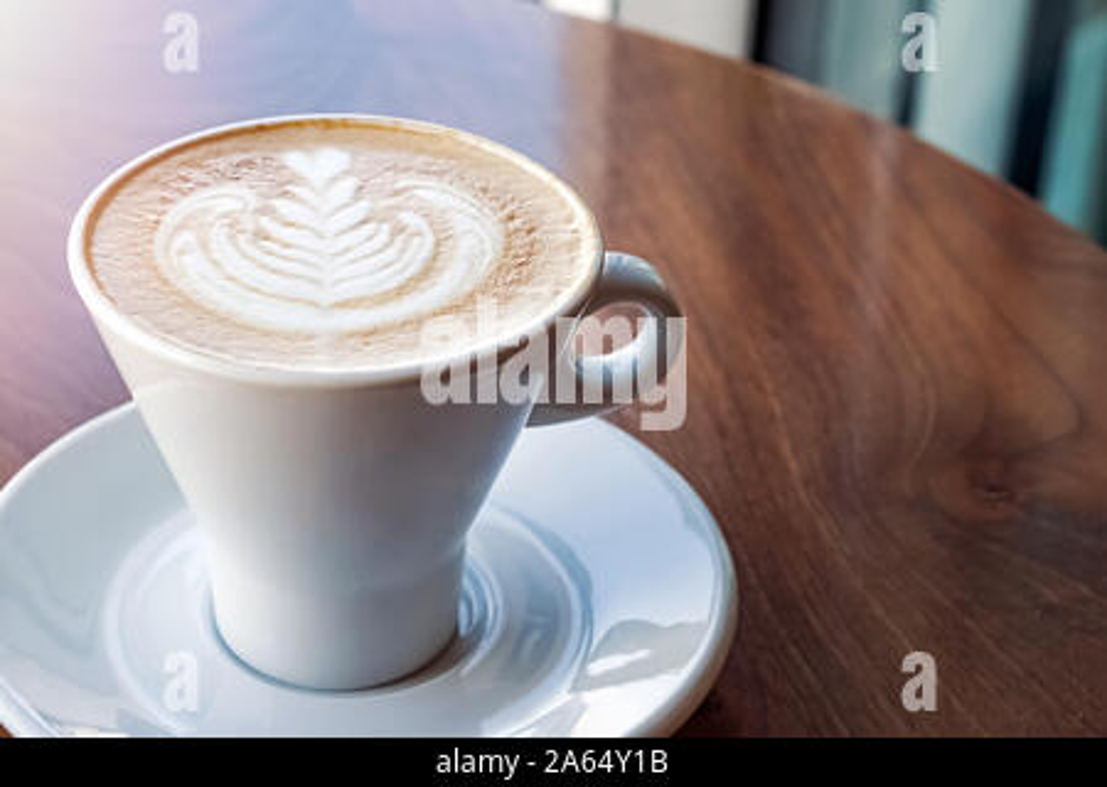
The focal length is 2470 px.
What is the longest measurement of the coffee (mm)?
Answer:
about 93 mm
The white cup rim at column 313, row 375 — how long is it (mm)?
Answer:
about 89 mm
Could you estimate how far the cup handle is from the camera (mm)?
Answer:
about 475 mm
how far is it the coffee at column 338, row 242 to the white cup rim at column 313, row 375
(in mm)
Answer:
about 50 mm
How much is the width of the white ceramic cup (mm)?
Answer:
about 90 mm
